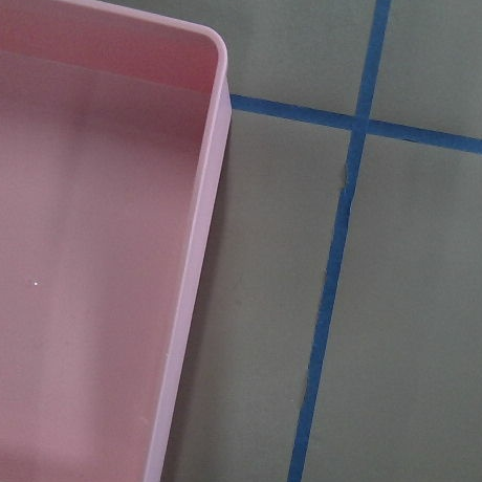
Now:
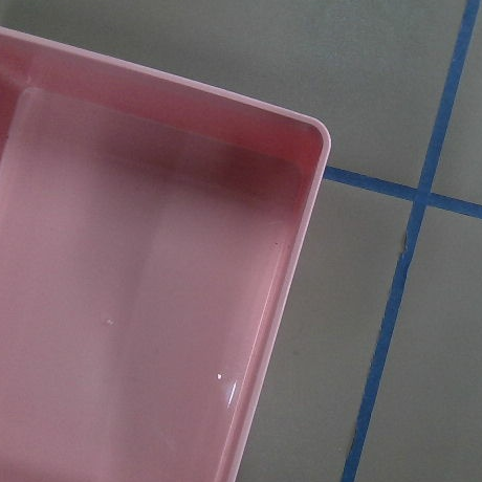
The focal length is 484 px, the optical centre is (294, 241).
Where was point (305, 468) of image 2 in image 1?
[257, 423]
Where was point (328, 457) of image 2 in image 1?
[280, 410]
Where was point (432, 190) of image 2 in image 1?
[370, 116]
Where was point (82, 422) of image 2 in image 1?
[16, 392]
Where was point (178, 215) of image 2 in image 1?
[97, 164]
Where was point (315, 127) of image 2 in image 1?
[207, 36]
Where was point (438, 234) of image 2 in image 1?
[381, 164]
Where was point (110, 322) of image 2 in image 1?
[35, 284]
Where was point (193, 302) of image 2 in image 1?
[122, 257]
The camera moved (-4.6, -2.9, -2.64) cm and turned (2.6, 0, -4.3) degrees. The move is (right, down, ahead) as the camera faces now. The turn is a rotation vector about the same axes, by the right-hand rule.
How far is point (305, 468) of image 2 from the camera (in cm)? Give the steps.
Same point in image 1: (257, 423)
Lens distortion: small
With the camera's turn undone = (257, 423) rotated by (-2.6, 0, 4.3) degrees = (242, 445)
Shift in x = 242 - 305 = -63 px
Pixels from centre = 242 - 294 = -52 px
Depth = (focal length · move right - pixels from centre · move ahead) / shift = (484 · (-4.6) - (-52) · (-2.64)) / (-63) = (-2226.4 - 137.28) / (-63) = -2363.68 / (-63) = 37.5 cm
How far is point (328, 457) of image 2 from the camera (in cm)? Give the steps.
Same point in image 1: (280, 410)
Lens distortion: small
With the camera's turn undone = (280, 410) rotated by (-2.6, 0, 4.3) degrees = (266, 433)
Shift in x = 266 - 328 = -62 px
Pixels from centre = 266 - 294 = -28 px
Depth = (focal length · move right - pixels from centre · move ahead) / shift = (484 · (-4.6) - (-28) · (-2.64)) / (-62) = (-2226.4 - 73.92) / (-62) = -2300.32 / (-62) = 37.1 cm
